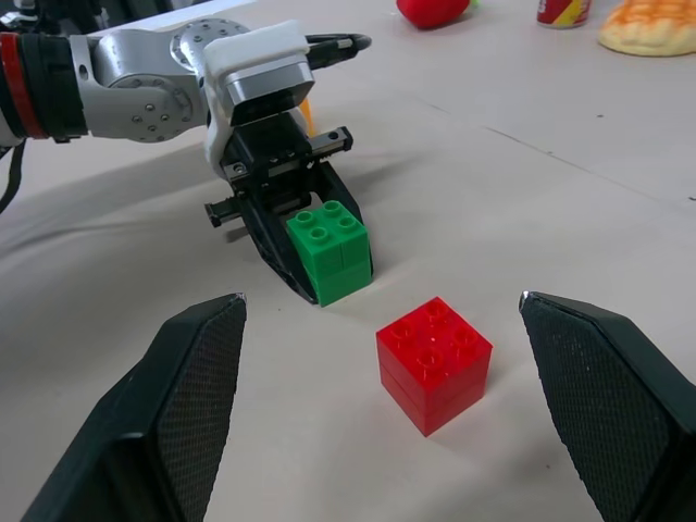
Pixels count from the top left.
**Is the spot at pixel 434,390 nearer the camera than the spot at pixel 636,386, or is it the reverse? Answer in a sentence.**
I'd say the spot at pixel 636,386.

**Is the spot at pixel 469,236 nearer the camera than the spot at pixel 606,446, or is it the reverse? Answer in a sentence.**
I'd say the spot at pixel 606,446.

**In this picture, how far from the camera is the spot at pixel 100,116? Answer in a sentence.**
The camera is 9.9 in from the spot at pixel 100,116.

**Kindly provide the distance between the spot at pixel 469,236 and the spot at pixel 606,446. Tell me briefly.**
Best guess: 7.4 in.

